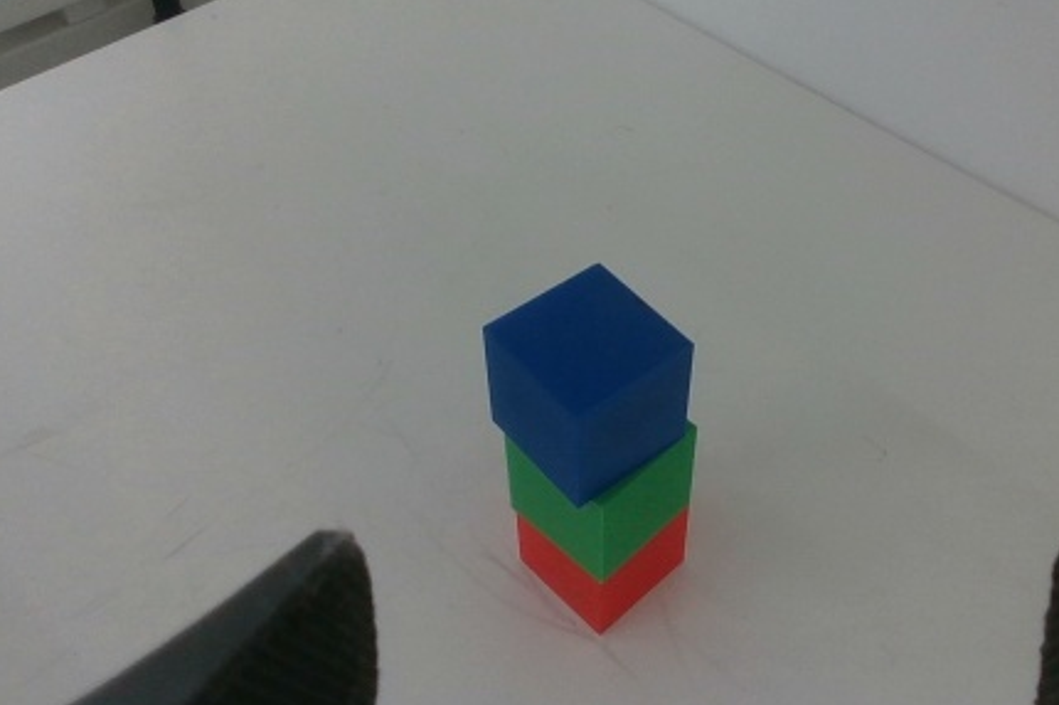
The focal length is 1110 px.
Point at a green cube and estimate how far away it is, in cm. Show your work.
Location: (599, 531)
Edge pixels: (521, 513), (688, 497)
Size in pixels = sqrt((688 - 521)**2 + (513 - 497)**2) = 168 px
Physical size ~ 6.5 cm
Depth = focal length * physical size / size in pixels = 1110 * 6.5 / 168 = 42.9 cm
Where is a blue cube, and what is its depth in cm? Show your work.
Location: (589, 358)
Edge pixels: (535, 298), (646, 460)
Size in pixels = sqrt((646 - 535)**2 + (460 - 298)**2) = 196 px
Physical size ~ 7.0 cm
Depth = focal length * physical size / size in pixels = 1110 * 7.0 / 196 = 39.6 cm
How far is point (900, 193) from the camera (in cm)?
66.2
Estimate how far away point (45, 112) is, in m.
0.656
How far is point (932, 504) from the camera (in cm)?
51.9
